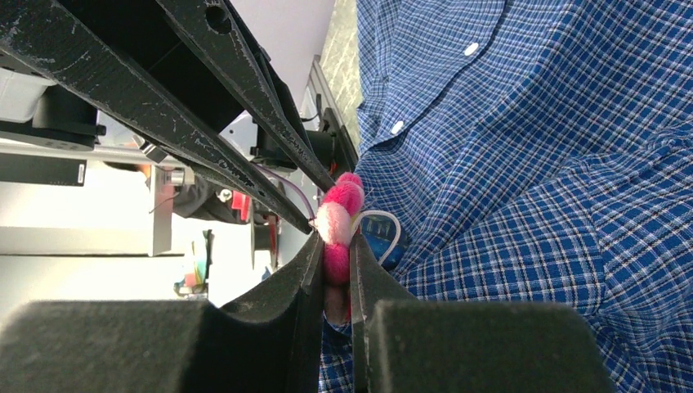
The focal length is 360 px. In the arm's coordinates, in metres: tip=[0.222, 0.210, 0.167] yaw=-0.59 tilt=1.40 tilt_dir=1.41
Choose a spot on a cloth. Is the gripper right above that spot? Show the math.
Cloth: pixel (525, 165)
Spot straight below the gripper: (478, 246)
Error right in the image ≈ -0.006 m (as if seen from straight overhead; perspective puts the point's pixel right of the landing spot)
Error up in the image ≈ 0.051 m
Image right, in the arm's axes = (cos(yaw), sin(yaw)) = (cos(-0.59), sin(-0.59)) = (0.831, -0.556)
Image up, in the arm's axes = (-sin(yaw), cos(yaw)) = (0.556, 0.831)
Move = error right * image right + error up * image up = -0.006 * (0.831, -0.556) + 0.051 * (0.556, 0.831) = (0.023, 0.046) m
Goal = tip + move = (0.222, 0.210) + (0.023, 0.046) = (0.245, 0.256) m
Distance to move = sqrt(0.023^2 + 0.046^2) = 0.051 m
Lined up (within 0.02 m)? 0.051 >= 0.02, so no
